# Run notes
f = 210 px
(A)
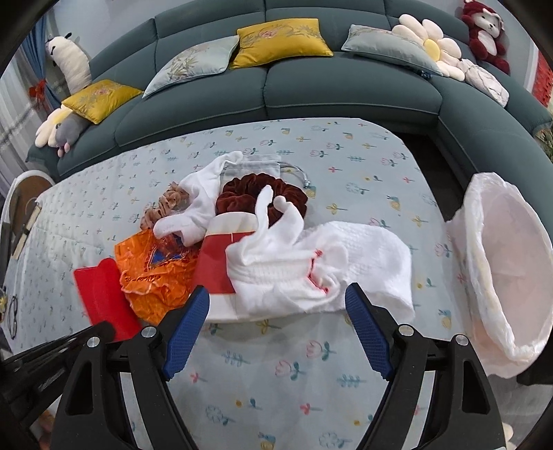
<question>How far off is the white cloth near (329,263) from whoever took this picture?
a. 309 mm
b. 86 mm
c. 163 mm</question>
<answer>c</answer>
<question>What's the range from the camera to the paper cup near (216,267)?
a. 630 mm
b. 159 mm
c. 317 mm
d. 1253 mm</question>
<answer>b</answer>
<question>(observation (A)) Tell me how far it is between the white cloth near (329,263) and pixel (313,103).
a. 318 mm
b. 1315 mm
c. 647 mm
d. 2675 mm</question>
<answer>c</answer>
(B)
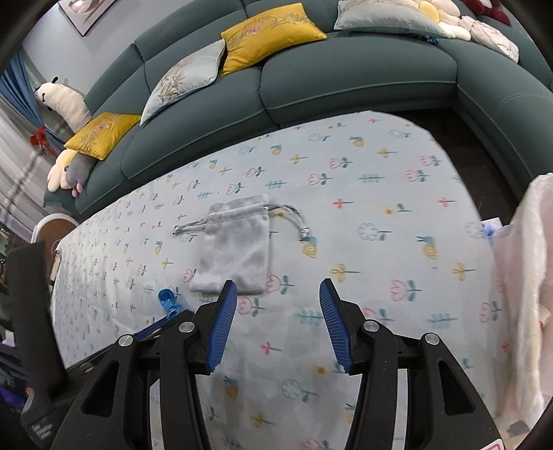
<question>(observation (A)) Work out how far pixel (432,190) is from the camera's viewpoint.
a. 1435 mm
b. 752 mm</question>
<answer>b</answer>
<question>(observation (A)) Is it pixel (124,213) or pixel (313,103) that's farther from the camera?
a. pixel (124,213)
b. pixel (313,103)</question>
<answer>b</answer>
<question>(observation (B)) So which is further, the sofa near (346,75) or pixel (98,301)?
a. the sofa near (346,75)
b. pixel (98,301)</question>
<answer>a</answer>
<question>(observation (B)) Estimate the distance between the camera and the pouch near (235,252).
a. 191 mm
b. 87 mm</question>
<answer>a</answer>
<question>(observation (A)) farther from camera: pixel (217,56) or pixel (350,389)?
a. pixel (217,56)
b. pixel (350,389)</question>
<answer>a</answer>
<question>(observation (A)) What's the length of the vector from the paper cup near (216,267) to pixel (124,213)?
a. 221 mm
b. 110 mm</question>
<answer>a</answer>
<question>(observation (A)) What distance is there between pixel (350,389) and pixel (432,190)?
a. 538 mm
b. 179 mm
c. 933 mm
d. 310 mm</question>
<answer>c</answer>
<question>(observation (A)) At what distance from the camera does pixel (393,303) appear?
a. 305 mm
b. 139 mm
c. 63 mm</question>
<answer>b</answer>
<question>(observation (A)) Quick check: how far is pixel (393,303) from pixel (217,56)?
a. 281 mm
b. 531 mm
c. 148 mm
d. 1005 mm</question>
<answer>d</answer>
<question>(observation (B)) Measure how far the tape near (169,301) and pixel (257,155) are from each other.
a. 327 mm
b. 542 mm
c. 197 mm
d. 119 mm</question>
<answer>c</answer>
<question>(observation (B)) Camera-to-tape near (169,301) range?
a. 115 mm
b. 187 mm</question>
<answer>b</answer>
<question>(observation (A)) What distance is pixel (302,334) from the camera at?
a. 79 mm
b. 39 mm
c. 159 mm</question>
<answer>c</answer>
